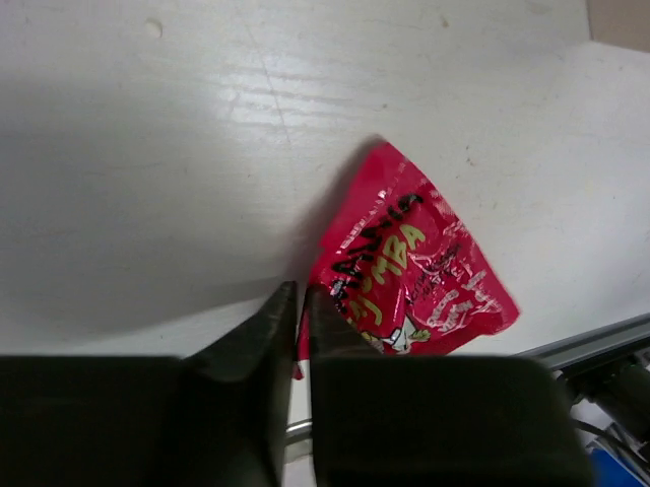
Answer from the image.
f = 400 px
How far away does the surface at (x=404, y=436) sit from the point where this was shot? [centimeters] I'd estimate 3.0 cm.
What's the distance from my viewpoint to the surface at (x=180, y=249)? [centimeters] 12.5 cm from the camera.
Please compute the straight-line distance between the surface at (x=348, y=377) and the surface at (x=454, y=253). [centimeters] Straight line: 13.0 cm.
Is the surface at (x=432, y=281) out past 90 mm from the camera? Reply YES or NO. YES.
